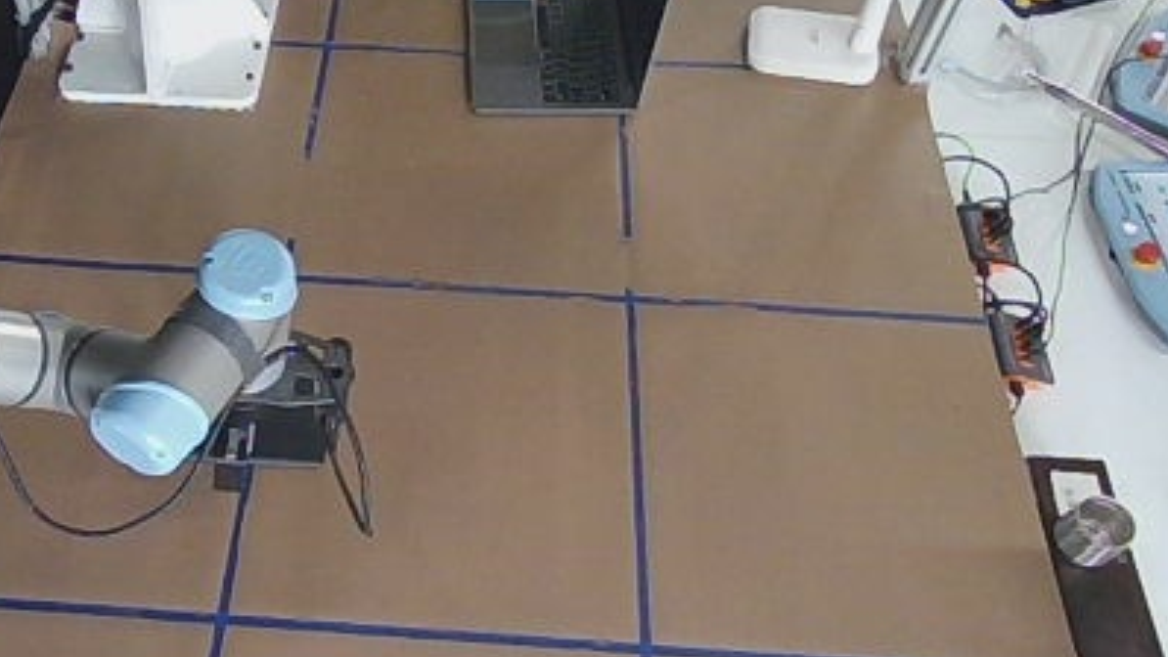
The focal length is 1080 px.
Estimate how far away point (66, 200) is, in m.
1.321
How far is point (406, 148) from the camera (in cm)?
137.0
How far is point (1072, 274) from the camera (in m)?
1.381
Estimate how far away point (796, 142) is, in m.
1.387
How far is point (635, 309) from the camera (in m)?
1.231
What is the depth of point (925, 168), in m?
1.352
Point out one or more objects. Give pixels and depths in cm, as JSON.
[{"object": "grey open laptop", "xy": [561, 39], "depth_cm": 147.4}, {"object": "orange black electronics board", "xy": [1016, 335], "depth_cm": 129.0}, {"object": "metal rod tool", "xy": [1084, 104], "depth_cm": 155.5}, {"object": "white desk lamp", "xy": [796, 42], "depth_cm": 145.4}, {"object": "metal cup", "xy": [1093, 532], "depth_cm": 108.1}]
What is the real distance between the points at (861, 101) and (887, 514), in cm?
59.5
